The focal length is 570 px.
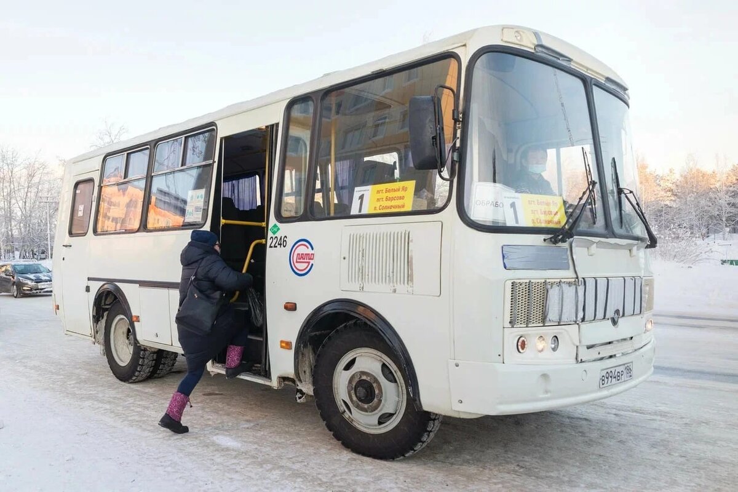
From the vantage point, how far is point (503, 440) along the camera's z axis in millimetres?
4668

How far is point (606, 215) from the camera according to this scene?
14.0 ft

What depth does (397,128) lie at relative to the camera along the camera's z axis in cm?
419

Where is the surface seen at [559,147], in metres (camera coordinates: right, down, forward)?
(1.36, -0.70, 4.04)

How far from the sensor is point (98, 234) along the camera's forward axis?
25.0 feet

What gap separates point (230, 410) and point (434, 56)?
12.8 feet

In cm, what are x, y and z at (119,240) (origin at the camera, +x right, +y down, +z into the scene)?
(-315, -7, 716)

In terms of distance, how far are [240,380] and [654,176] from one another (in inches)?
2489

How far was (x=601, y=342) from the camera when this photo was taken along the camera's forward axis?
398 cm

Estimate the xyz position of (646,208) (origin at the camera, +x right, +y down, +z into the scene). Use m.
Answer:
(2.48, -0.34, 5.07)

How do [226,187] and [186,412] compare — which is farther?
[226,187]

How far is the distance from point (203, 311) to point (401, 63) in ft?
8.94

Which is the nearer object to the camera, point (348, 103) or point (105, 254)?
point (348, 103)

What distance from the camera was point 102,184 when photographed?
7797mm

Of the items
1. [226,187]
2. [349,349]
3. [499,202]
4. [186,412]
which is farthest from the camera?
[226,187]

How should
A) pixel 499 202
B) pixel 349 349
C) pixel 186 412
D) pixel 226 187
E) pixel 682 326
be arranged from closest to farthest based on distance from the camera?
1. pixel 499 202
2. pixel 349 349
3. pixel 186 412
4. pixel 226 187
5. pixel 682 326

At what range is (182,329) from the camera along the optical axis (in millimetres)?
5172

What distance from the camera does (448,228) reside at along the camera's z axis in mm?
3715

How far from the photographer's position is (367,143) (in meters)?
4.38

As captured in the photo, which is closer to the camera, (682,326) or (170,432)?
(170,432)

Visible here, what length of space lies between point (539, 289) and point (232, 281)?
2.73m

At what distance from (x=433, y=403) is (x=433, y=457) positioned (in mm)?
743

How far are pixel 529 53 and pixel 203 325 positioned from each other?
349 cm
